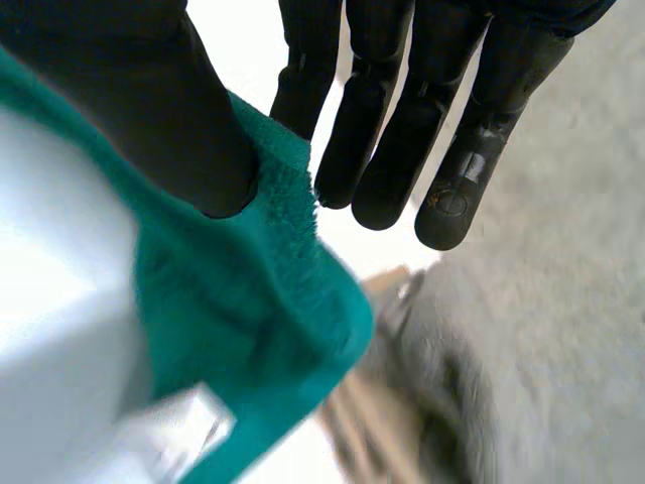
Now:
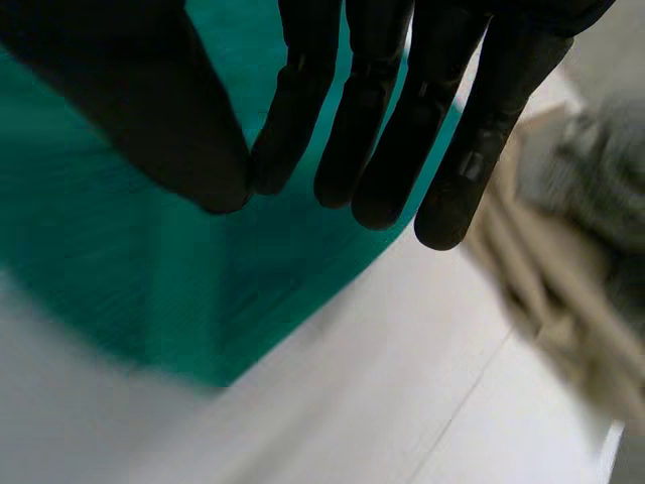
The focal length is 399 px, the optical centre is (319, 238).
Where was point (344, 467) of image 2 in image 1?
out of view
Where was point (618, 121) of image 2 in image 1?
[415, 314]
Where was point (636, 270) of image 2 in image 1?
[443, 433]
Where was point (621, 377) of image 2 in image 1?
out of view
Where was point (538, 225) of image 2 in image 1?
[363, 391]
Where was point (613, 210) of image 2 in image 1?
[416, 385]
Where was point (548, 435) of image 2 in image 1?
out of view
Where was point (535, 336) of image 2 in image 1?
out of view
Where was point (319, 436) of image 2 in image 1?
out of view
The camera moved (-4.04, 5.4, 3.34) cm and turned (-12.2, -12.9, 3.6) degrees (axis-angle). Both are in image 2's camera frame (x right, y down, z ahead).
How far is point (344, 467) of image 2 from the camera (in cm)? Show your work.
Match in image 1: out of view, so can't triangulate
Depth by eye: about 18.1 cm
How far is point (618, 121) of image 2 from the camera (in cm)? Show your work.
Match in image 1: (415, 314)
Lens distortion: small
With the camera's turn undone = (415, 314) rotated by (12.2, 12.9, -3.6) degrees = (517, 221)
Shift in x = 517 - 618 = -101 px
Pixels from centre = 517 - 319 = 198 px
Depth = (focal length * move right - pixels from centre * move ahead) / shift = (399 * (-4.04) - 198 * 3.34) / (-101) = (-1611.96 - 661.32) / (-101) = -2273.28 / (-101) = 22.5 cm
